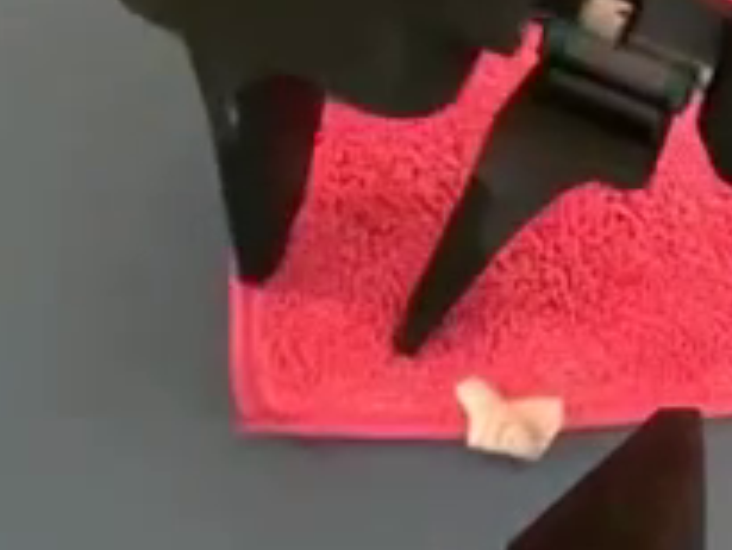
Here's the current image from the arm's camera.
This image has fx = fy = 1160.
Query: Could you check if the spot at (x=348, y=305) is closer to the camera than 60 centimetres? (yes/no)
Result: yes
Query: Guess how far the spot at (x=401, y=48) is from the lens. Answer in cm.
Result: Somewhere near 15.8 centimetres.
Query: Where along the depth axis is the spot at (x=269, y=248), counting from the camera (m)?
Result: That's 0.247 metres.
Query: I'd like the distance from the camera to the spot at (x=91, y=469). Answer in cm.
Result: Close to 25.0 centimetres.
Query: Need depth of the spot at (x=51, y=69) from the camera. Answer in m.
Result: Roughly 0.303 metres from the viewpoint.
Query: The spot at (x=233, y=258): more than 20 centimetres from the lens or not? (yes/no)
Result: yes
